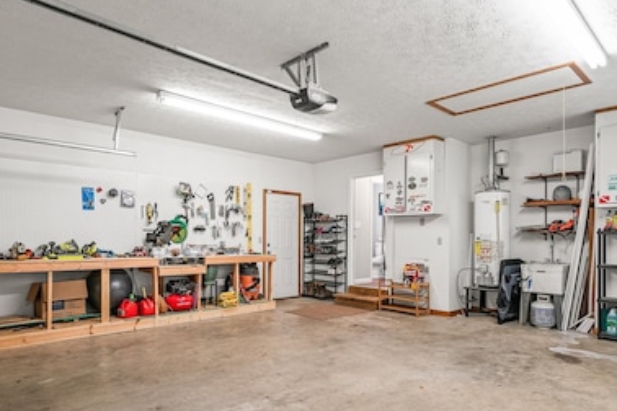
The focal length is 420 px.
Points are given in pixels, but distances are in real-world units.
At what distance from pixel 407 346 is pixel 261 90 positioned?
3.38 metres

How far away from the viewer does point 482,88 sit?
15.7ft

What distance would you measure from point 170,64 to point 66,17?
99cm

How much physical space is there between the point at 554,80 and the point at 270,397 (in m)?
4.27

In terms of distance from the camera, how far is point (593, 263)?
5871mm

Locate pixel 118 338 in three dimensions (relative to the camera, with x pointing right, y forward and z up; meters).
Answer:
(-2.39, 5.21, -1.69)

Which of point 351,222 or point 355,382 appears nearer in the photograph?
point 355,382

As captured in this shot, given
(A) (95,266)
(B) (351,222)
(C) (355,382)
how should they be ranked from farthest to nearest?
(B) (351,222) → (A) (95,266) → (C) (355,382)

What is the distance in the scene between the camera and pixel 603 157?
5510mm

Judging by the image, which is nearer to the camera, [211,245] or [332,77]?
[332,77]

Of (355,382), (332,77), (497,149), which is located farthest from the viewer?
(497,149)

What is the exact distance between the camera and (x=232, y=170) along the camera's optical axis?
813 cm

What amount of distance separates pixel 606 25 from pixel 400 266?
16.2 feet

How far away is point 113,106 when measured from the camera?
18.3 ft

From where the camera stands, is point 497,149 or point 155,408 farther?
point 497,149

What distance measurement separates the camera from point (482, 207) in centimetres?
679

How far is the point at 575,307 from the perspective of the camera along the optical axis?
5.80 meters

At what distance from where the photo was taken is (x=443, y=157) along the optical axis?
697cm

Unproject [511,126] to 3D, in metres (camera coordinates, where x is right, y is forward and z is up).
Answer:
(3.06, 6.37, 1.16)

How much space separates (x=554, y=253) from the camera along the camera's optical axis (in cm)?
644

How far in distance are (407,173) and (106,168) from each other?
15.9 ft

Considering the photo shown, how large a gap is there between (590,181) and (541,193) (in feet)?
2.76

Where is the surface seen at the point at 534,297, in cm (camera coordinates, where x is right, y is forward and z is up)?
(352, 638, -145)
